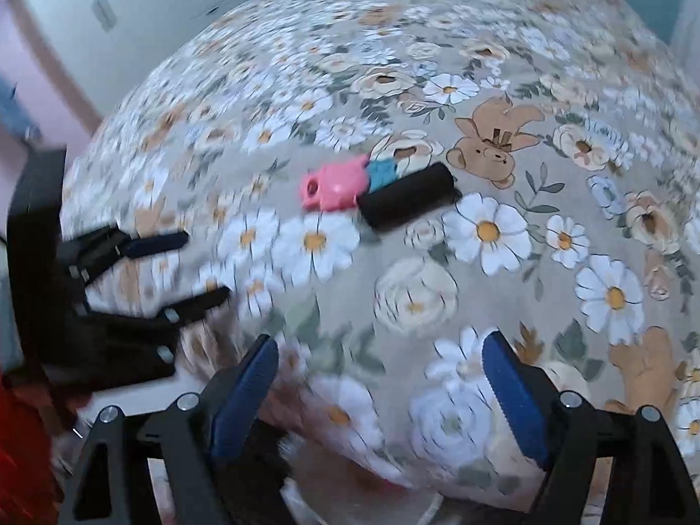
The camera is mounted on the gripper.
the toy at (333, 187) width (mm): 72
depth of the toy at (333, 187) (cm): 29.4
